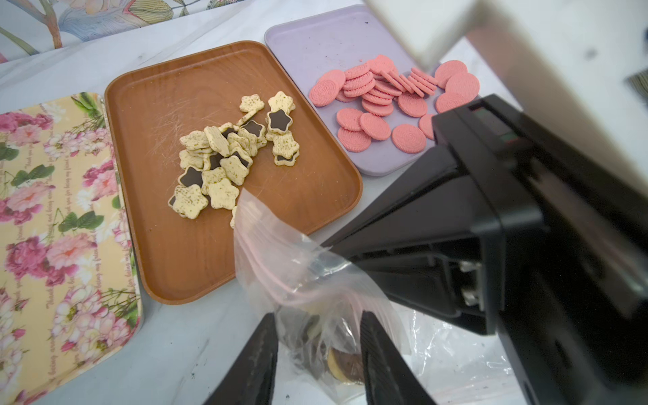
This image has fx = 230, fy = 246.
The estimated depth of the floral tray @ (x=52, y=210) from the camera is 22.2 centimetres.
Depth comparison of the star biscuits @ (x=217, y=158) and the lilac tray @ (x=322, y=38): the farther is the lilac tray.
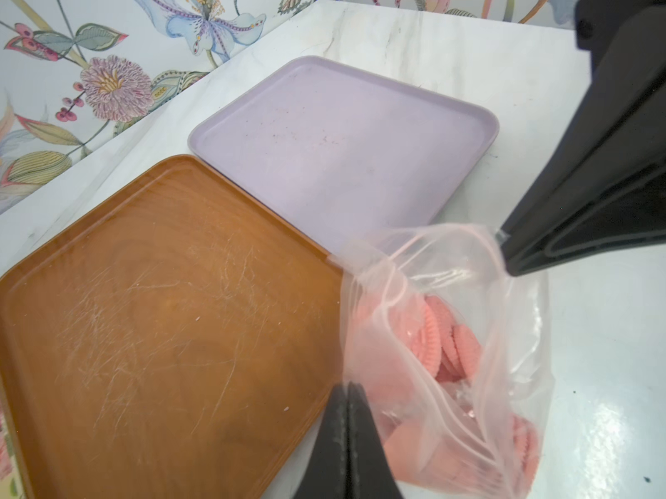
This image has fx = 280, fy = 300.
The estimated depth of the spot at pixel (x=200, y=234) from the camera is 27.5 centimetres.
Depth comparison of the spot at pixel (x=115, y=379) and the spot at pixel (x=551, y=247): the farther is the spot at pixel (x=115, y=379).
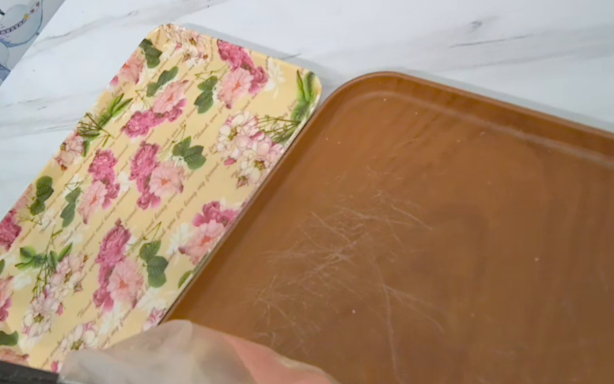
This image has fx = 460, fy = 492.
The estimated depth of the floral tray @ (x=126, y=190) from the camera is 35.6 centimetres.
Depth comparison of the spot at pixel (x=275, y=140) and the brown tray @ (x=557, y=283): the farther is the spot at pixel (x=275, y=140).
